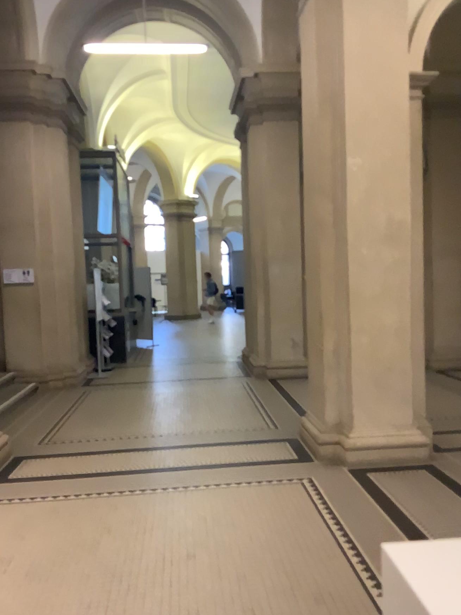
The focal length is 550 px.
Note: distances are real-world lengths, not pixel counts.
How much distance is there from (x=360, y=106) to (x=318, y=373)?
7.45 feet

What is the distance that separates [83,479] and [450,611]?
387cm

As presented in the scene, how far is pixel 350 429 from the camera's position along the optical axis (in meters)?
4.59

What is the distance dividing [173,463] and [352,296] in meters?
2.03

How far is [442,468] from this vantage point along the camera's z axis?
4397mm

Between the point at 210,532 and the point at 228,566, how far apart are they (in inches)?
16.9

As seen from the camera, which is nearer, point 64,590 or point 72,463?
point 64,590

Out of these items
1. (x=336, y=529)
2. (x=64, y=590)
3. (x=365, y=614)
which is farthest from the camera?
(x=336, y=529)

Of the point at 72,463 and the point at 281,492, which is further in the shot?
the point at 72,463

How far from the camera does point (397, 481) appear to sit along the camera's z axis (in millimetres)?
4170

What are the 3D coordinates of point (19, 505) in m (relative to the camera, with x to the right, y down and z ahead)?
(-1.48, 1.39, 3.91)

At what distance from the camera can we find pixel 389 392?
15.1 feet

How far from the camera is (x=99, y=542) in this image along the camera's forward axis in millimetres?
3331

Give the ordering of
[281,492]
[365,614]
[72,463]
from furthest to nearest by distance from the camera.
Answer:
[72,463], [281,492], [365,614]

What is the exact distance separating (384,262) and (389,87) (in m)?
1.40

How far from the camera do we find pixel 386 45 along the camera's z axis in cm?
445

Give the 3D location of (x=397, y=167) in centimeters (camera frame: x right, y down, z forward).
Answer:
(136, -114, 452)

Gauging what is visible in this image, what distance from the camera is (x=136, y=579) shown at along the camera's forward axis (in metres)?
2.92

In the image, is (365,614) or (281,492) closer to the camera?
(365,614)

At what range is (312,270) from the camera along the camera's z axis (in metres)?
4.85

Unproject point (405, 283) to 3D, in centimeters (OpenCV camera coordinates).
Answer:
(144, -20, 456)

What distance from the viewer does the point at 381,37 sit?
445 centimetres

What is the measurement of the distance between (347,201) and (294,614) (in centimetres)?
303
